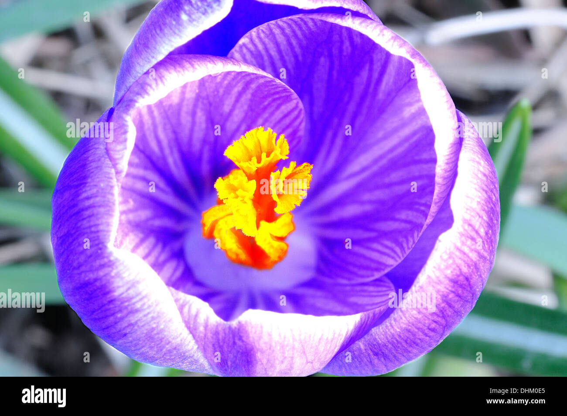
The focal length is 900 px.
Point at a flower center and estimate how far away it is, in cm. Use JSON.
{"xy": [257, 201], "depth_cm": 9.9}
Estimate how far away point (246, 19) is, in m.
0.096
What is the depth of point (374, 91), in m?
0.098
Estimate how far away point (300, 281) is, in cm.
10.3
